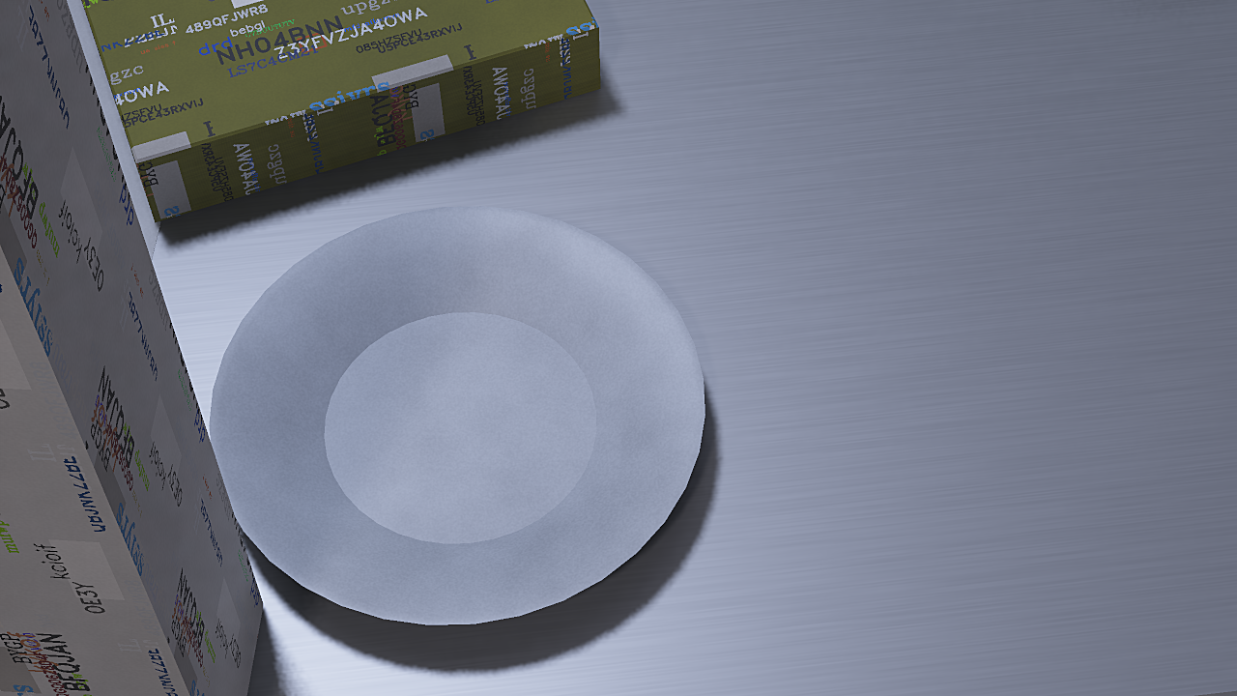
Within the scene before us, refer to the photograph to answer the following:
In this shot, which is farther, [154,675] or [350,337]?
[350,337]

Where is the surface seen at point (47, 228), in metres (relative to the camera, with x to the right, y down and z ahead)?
(-0.107, -0.022, 0.400)

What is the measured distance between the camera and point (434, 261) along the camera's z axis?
66.5cm

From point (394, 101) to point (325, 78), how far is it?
0.076ft

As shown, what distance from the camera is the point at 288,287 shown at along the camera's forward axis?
2.150 ft

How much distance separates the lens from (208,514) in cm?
53.9

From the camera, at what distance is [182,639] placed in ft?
1.701

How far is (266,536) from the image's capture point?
0.606 m

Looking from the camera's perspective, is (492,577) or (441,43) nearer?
(492,577)

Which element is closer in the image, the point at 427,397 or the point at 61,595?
the point at 61,595

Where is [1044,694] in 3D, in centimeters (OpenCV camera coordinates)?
(11.9, 9.7, 59.4)

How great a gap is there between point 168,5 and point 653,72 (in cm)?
16.3

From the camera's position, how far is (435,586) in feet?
1.971

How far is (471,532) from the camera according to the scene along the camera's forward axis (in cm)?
62.0

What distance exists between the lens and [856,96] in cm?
71.6

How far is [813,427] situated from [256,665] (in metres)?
0.179

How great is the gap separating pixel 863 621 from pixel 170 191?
0.258 metres

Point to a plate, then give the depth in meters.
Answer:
(457, 415), 0.643 meters
